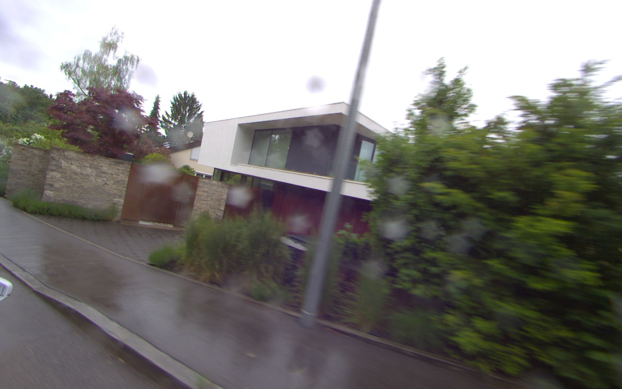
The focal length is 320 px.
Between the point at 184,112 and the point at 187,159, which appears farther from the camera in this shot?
the point at 184,112

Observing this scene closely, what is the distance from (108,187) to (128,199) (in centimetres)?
73

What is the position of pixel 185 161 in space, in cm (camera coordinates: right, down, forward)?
(-1517, -478, 3809)

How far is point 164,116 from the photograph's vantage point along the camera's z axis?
5171cm

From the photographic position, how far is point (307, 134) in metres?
16.8

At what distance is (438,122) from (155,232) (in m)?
9.91

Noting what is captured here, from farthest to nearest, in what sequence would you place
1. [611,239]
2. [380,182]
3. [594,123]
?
[380,182] > [594,123] > [611,239]

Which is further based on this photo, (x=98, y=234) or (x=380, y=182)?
(x=98, y=234)

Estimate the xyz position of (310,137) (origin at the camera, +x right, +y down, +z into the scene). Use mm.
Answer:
(-91, -3228, 16460)

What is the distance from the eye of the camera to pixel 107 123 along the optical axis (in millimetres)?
10963

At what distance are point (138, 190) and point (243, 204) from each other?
415cm

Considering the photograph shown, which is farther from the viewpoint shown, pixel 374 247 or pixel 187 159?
pixel 187 159

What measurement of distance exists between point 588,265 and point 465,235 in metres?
1.10

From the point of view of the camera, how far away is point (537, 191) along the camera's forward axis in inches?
115

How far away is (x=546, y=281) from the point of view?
263 centimetres

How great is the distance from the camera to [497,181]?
3.10 meters

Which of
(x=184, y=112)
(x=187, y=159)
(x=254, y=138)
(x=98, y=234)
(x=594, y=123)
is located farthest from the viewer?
(x=184, y=112)

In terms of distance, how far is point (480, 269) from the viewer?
3.21 metres

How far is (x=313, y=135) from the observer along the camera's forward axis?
1639 centimetres

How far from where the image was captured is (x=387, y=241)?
5.01 metres

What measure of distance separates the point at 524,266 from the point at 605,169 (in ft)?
3.27

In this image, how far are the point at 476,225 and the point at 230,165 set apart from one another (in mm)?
19841

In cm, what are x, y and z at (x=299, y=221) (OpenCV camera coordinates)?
(-51, 73, 1294)
